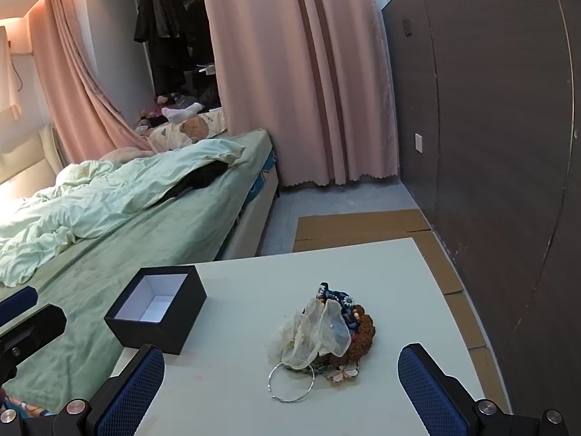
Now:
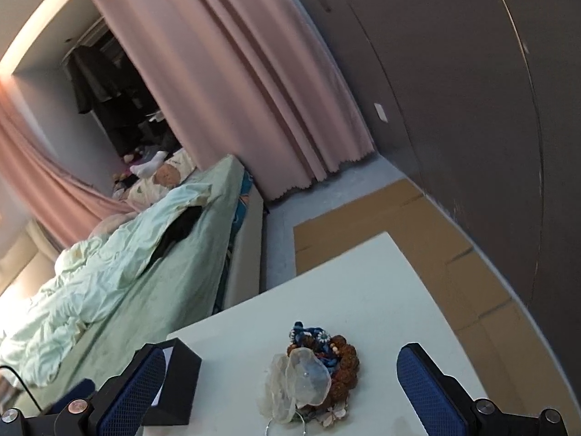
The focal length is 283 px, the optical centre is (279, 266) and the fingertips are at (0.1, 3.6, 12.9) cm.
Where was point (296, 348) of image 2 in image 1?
[326, 301]
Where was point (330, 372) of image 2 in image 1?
[350, 333]
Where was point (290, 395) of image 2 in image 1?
[314, 341]
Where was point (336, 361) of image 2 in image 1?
[356, 325]
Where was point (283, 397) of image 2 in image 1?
[304, 343]
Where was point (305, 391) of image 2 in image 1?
[329, 341]
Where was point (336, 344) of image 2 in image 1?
[357, 311]
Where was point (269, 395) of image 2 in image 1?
[286, 340]
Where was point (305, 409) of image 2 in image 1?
[322, 359]
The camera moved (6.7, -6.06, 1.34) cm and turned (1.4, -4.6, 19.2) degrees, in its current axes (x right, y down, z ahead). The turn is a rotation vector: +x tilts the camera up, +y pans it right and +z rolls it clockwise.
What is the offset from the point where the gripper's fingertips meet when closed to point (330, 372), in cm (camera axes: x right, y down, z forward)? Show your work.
In image 1: (350, 333)
Lens distortion: small
Without the rotation = (350, 333) rotated by (-1.4, 4.6, -19.2) degrees = (395, 310)
Disparity in x = 395 − 330 = 65 px
Pixels from centre = 395 − 279 = 116 px
Depth = (focal length × move right − pixels from centre × move ahead) ÷ disparity = (283 × 6.7 − 116 × 1.34) ÷ 65 = (1896.1 − 155.44) ÷ 65 = 1740.66 ÷ 65 = 26.8 cm
Right of the camera ≈ 5.2 cm
Down from the camera ≈ 10.7 cm
From the fingertips = (right, down, depth) − fingertips = (5.2, 10.7, 26.8) − (0.1, 3.6, 12.9) = (5.1, 7.1, 13.9) cm
Between the fingers? no
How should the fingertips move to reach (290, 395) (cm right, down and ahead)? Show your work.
In image 1: (314, 341)
Lens distortion: small
Without the rotation = (314, 341) rotated by (-1.4, 4.6, -19.2) degrees = (362, 330)
Disparity in x = 362 − 290 = 72 px
Pixels from centre = 362 − 279 = 83 px
Depth = (focal length × move right − pixels from centre × move ahead) ÷ disparity = (283 × 6.7 − 83 × 1.34) ÷ 72 = (1896.1 − 111.22) ÷ 72 = 1784.88 ÷ 72 = 24.8 cm
Right of the camera ≈ 1.0 cm
Down from the camera ≈ 12.3 cm
From the fingertips = (right, down, depth) − fingertips = (1.0, 12.3, 24.8) − (0.1, 3.6, 12.9) = (0.9, 8.7, 11.9) cm
Between the fingers? no
